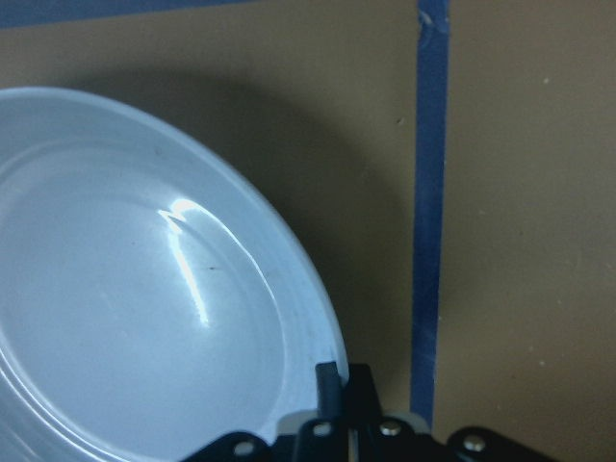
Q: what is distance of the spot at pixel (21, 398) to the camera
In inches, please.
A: 8.4
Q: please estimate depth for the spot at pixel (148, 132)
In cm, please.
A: 16.0
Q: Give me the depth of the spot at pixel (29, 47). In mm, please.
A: 164
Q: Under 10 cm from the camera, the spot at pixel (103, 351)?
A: no
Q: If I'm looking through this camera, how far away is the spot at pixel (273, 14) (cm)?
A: 14.6
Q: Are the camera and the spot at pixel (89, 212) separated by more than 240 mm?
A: no
